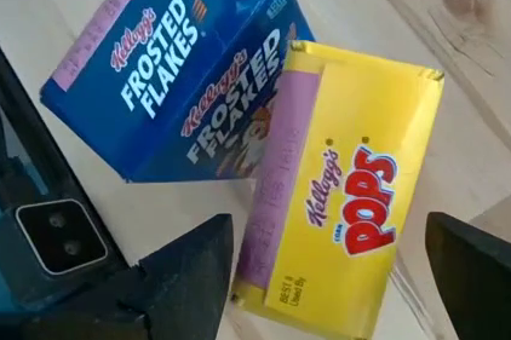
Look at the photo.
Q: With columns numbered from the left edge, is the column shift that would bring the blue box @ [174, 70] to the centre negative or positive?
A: positive
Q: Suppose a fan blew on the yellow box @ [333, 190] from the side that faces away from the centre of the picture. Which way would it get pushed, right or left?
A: left
